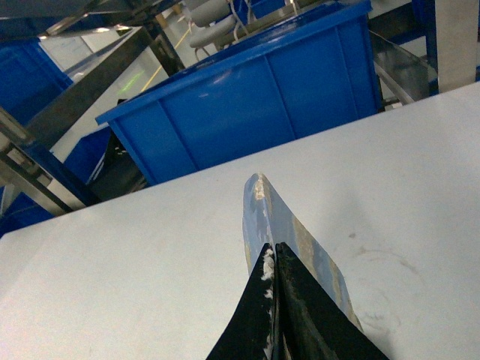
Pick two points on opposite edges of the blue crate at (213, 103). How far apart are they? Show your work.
Physical span: about 44.0 cm
Edges: (117, 136), (370, 51)
Apparent span = sqrt((370 - 117)^2 + (136 - 51)^2) = 267 px
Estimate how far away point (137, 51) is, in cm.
99.7
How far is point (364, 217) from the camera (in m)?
0.30
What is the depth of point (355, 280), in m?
0.25
